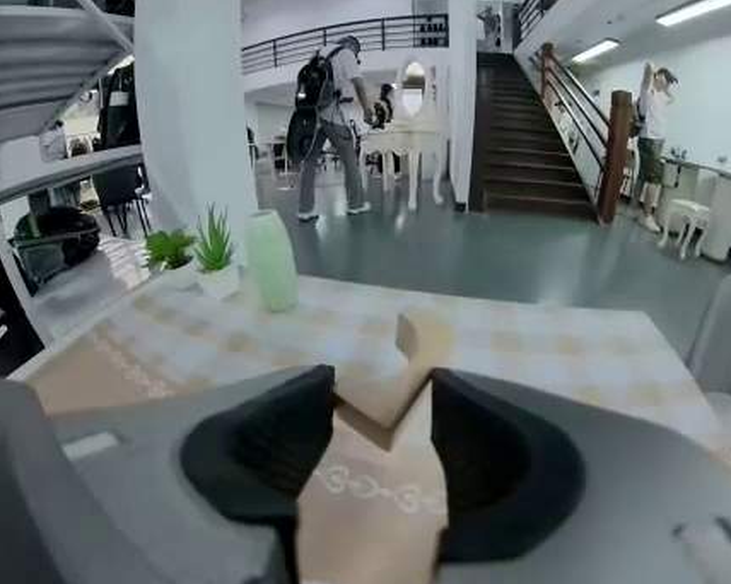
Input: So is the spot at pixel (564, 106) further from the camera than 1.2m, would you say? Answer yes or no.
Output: Yes
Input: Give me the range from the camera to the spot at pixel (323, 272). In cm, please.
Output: About 162.5cm from the camera.
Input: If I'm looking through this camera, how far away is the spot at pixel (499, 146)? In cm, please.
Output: About 248.8cm.
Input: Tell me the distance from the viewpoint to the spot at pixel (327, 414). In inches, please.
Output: Approximately 4.0in.
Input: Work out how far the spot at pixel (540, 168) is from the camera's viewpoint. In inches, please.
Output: Looks like 88.9in.
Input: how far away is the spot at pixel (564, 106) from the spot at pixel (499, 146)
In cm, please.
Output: I get 119.7cm.
